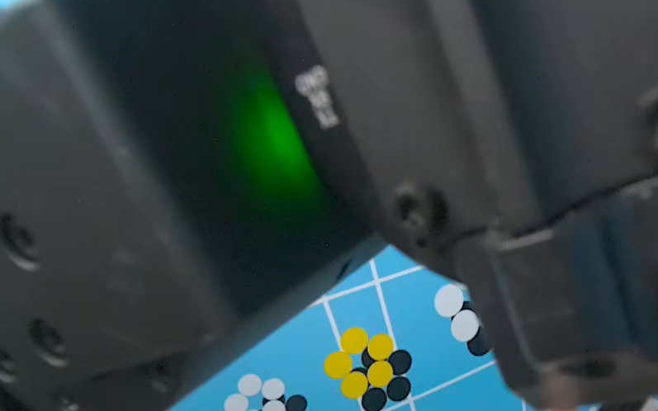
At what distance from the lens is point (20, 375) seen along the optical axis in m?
0.102

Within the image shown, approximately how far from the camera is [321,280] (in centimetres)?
8.6

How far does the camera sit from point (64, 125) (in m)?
0.076

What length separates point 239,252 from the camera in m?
0.077

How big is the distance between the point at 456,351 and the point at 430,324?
0.050 metres

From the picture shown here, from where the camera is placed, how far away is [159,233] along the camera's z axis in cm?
7.3

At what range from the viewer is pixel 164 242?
0.073m

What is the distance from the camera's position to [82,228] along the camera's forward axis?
8.1 cm

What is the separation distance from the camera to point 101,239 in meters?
0.079

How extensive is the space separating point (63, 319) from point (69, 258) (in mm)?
11

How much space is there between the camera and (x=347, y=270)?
3.62 inches

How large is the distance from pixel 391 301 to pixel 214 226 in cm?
54.9

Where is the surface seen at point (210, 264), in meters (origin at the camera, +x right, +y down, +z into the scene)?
(-0.013, 0.007, 0.074)

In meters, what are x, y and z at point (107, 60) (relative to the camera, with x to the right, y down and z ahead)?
(-0.022, -0.014, 0.073)

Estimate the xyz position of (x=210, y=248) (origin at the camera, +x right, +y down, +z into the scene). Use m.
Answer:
(-0.013, 0.005, 0.074)
